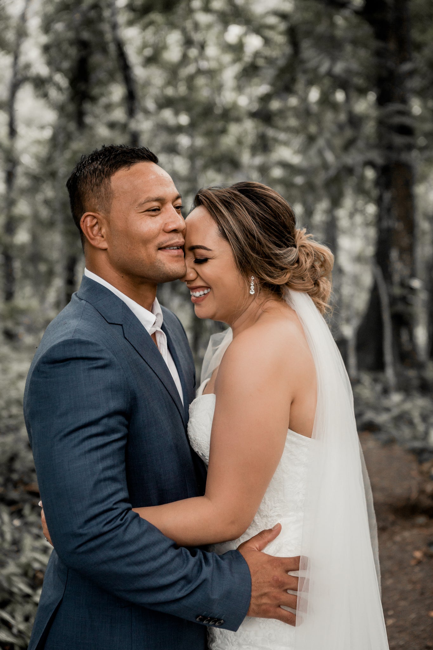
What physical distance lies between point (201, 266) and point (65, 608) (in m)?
1.51

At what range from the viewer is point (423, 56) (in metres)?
10.5

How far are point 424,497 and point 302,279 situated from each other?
13.5ft

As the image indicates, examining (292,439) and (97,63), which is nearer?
(292,439)

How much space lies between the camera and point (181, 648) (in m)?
1.89

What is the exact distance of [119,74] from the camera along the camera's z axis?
414 inches

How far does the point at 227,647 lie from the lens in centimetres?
209

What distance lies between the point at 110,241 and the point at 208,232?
1.54 feet

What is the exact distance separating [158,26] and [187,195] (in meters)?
3.17

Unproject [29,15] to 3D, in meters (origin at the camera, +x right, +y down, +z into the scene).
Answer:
(-4.92, -8.14, 12.99)

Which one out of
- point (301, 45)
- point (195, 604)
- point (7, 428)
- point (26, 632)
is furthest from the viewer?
point (301, 45)

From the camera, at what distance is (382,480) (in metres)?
5.98

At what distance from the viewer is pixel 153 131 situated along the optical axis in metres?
10.0

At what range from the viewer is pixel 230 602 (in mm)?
1739

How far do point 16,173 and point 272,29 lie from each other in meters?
8.82

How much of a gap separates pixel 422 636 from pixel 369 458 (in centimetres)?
320

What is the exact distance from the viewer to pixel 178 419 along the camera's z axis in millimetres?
2014

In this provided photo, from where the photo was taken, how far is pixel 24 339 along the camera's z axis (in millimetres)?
14875

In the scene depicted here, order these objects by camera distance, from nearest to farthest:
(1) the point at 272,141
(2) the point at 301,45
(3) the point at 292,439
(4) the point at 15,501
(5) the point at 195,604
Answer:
(5) the point at 195,604 < (3) the point at 292,439 < (4) the point at 15,501 < (2) the point at 301,45 < (1) the point at 272,141

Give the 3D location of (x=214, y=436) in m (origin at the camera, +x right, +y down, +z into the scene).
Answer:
(-0.01, 0.43, 1.91)

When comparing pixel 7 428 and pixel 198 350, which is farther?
pixel 198 350

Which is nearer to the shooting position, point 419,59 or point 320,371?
point 320,371

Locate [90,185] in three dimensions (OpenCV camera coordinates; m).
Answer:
(-0.56, -0.62, 2.20)
